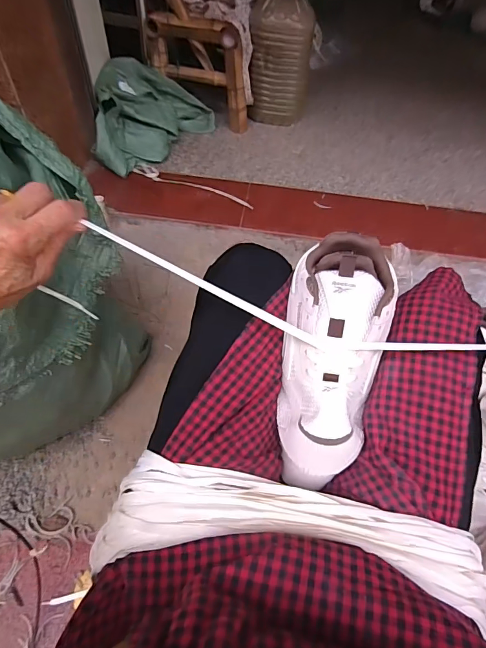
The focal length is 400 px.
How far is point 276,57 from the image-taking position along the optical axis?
48.14 inches

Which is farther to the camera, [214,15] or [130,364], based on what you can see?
[214,15]

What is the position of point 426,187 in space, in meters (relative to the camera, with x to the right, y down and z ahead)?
(0.544, -0.401, 1.164)

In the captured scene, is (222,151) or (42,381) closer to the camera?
(42,381)

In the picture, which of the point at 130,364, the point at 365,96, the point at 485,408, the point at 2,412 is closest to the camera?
the point at 2,412

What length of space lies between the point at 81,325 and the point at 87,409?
7.32 inches

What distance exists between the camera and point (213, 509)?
346 millimetres

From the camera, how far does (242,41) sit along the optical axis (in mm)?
1187

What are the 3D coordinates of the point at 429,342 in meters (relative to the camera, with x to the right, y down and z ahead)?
(0.187, 0.019, 0.388)

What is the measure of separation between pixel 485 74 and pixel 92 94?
1.677m

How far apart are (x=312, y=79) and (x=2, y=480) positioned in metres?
1.656

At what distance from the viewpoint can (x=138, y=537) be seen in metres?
0.340

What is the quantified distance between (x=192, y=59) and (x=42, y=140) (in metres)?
0.849

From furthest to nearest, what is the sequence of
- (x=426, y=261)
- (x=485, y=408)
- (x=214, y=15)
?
(x=214, y=15)
(x=426, y=261)
(x=485, y=408)

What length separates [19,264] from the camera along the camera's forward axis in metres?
0.324

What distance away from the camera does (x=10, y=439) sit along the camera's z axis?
615 millimetres

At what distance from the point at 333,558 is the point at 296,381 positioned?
6.64 inches

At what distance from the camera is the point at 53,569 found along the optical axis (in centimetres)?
66.5

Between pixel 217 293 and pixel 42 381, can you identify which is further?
pixel 42 381

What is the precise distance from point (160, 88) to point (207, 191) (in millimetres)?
429

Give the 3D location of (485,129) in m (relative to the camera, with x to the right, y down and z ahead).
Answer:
(0.859, -0.684, 1.387)

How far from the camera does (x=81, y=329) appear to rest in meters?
0.646

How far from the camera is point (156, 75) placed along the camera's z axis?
1.289m
